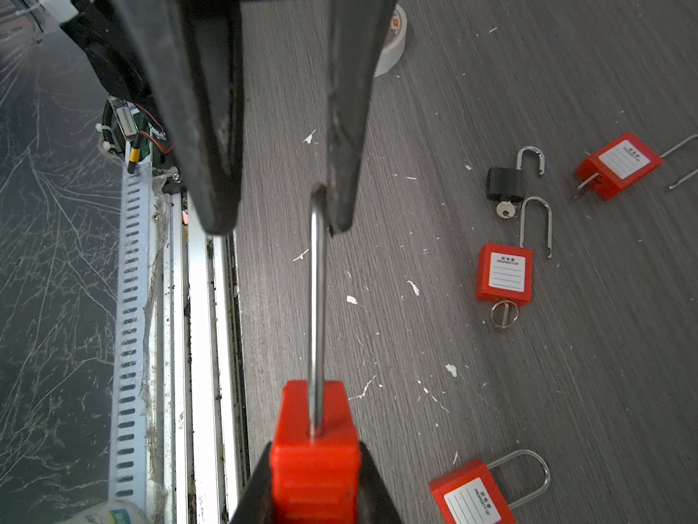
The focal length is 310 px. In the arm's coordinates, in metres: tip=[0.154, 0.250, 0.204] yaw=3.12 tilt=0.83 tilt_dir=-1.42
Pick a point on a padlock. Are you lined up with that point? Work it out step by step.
Padlock: at (313, 460)
Spot straight below the gripper: (311, 456)
Gap right in the picture ≈ 0.005 m
Gap up in the picture ≈ 0.003 m
Picture right, in the arm's axes = (cos(yaw), sin(yaw)) = (cos(3.12), sin(3.12)) = (-1.000, 0.022)
Picture up, in the arm's axes = (-sin(yaw), cos(yaw)) = (-0.022, -1.000)
Move = gap right · picture right + gap up · picture up = 0.005 · (-1.000, 0.022) + 0.003 · (-0.022, -1.000) = (-0.005, -0.003) m
Goal = tip + move = (0.154, 0.250) + (-0.005, -0.003) = (0.149, 0.247) m
Length of the move = √((-0.005)² + (-0.003)²) = 0.006 m
Lined up (within 0.02 m)? 0.006 < 0.02, so yes
